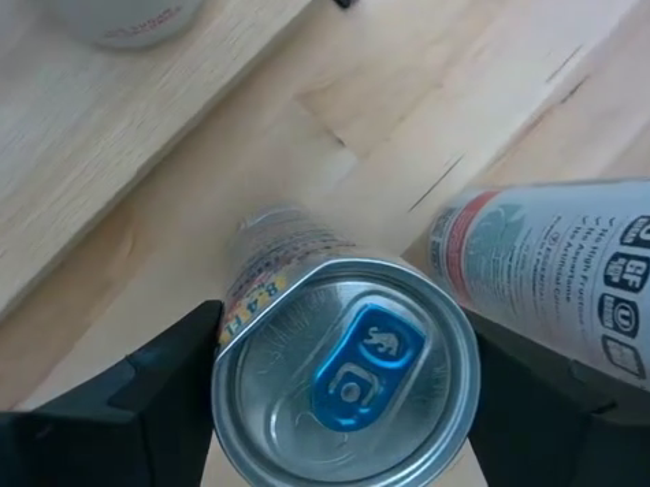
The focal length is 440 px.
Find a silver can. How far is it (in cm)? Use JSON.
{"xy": [346, 386], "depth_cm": 8.5}
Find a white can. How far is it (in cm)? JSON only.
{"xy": [118, 21], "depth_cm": 16.0}
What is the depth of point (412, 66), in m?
0.206
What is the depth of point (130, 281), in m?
0.215
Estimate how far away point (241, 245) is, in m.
0.204
